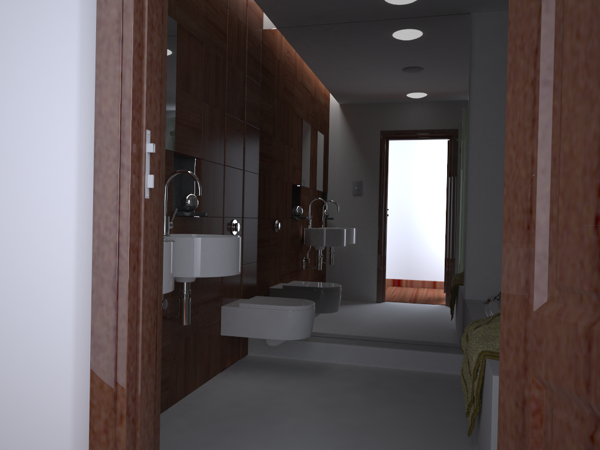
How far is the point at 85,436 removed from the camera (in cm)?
109

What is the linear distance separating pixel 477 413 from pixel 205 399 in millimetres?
1378

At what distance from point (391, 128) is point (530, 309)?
2.89 m

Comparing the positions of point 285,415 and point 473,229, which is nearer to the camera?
point 285,415

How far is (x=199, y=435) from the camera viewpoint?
2.26 metres

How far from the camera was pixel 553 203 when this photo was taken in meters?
0.72

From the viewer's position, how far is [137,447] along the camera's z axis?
104 cm

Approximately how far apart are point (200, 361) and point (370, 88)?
6.86ft

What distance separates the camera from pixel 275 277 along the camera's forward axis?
373 cm

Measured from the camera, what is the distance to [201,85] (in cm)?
285

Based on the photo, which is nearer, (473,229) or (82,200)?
(82,200)

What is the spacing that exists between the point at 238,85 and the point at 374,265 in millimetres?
1499

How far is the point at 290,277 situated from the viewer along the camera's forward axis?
12.2ft

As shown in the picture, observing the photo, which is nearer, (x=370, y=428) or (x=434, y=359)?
(x=370, y=428)

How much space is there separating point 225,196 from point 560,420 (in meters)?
2.65

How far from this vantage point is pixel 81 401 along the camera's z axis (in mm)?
1092

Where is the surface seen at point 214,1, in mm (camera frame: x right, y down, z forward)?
(-491, -1278, 2971)

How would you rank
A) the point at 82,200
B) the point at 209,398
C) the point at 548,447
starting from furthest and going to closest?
the point at 209,398, the point at 82,200, the point at 548,447

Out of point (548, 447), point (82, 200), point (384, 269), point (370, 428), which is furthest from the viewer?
point (384, 269)

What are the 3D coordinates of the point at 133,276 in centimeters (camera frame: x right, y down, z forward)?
(-33, 10, 102)

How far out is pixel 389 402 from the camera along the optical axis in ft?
8.94

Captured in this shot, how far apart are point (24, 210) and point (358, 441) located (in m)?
1.70

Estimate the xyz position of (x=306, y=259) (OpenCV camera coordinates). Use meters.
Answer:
(0.04, 0.25, 3.67)
